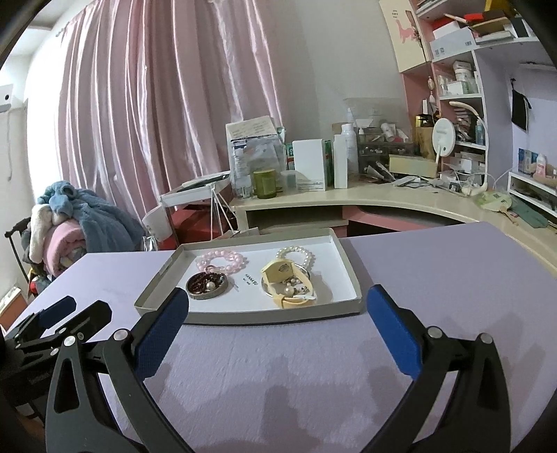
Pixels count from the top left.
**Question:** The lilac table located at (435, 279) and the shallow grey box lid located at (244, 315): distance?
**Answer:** In the real scene, the lilac table located at (435, 279) and the shallow grey box lid located at (244, 315) are separated by 264 mm, point to point.

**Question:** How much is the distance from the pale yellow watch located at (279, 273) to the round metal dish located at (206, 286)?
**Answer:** A string stretched from the pale yellow watch located at (279, 273) to the round metal dish located at (206, 286) would measure 110 mm.

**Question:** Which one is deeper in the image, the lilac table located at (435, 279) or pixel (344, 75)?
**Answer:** Given pixel (344, 75) and the lilac table located at (435, 279), the farther one from the lens is pixel (344, 75).

